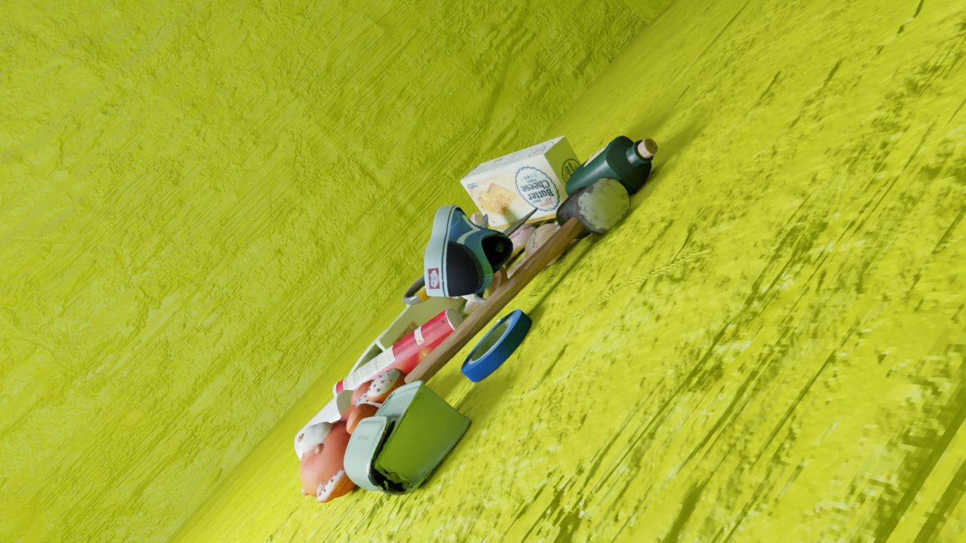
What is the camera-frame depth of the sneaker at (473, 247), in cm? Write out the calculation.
Edge pixels: (455, 205), (455, 297)
Actual size across the line of sight ≈ 11.3 cm
Apparent size = 297 − 205 = 92 px
Focal length ≈ 690 px
Depth = focal length × actual size ÷ apparent size = 690 × 11.3 ÷ 92 = 84.8 cm
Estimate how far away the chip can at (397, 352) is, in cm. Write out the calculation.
Edge pixels: (336, 393), (459, 312)
Actual size across the line of sight ≈ 21.2 cm
Apparent size = √((459 − 336)² + (393 − 312)²) = 147 px
Depth = focal length × actual size ÷ apparent size = 690 × 21.2 ÷ 147 = 99.5 cm
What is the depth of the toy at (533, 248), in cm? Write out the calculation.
Edge pixels: (556, 222), (507, 277)
Actual size across the line of sight ≈ 9.5 cm
Apparent size = √((556 − 507)² + (277 − 222)²) = 74 px
Depth = focal length × actual size ÷ apparent size = 690 × 9.5 ÷ 74 = 88.6 cm
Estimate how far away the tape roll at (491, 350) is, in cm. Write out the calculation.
Edge pixels: (526, 314), (467, 378)
Actual size across the line of sight ≈ 9.5 cm
Apparent size = √((526 − 467)² + (378 − 314)²) = 87 px
Depth = focal length × actual size ÷ apparent size = 690 × 9.5 ÷ 87 = 75.3 cm
